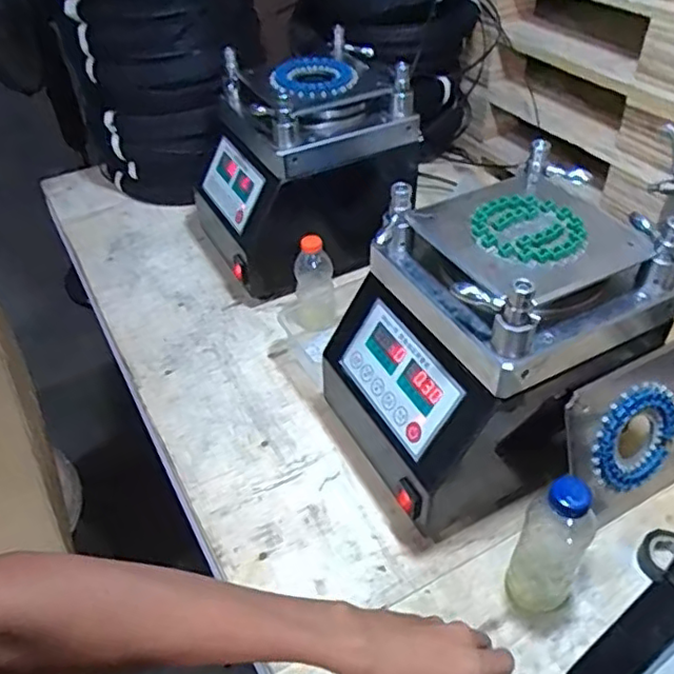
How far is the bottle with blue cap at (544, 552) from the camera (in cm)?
57.6
